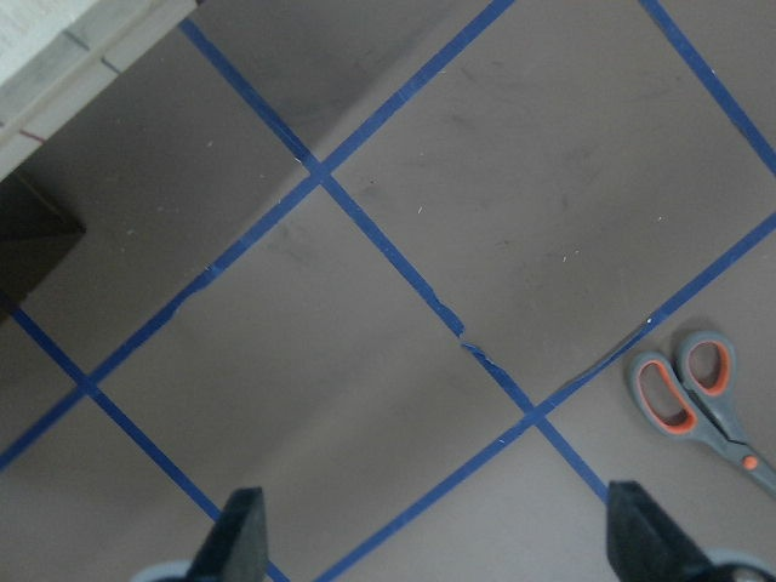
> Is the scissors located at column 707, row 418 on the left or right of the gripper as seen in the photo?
Right.
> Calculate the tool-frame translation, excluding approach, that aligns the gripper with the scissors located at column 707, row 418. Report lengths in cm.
21.7 centimetres to the right; 5.9 centimetres down.
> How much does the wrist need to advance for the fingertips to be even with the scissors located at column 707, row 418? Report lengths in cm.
24.6 centimetres.
